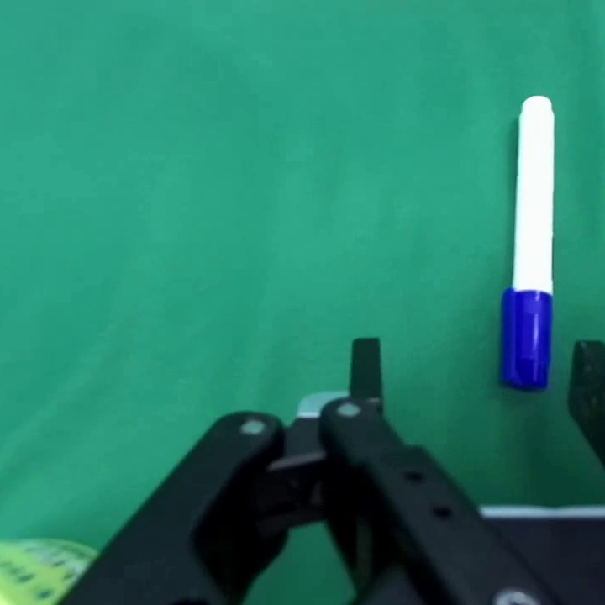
Edge to edge, the dark blue cap spans 17 millimetres.
The estimated depth of the dark blue cap from the camera is 235 millimetres.
From one end to the other, the dark blue cap is roughly 37 millimetres.
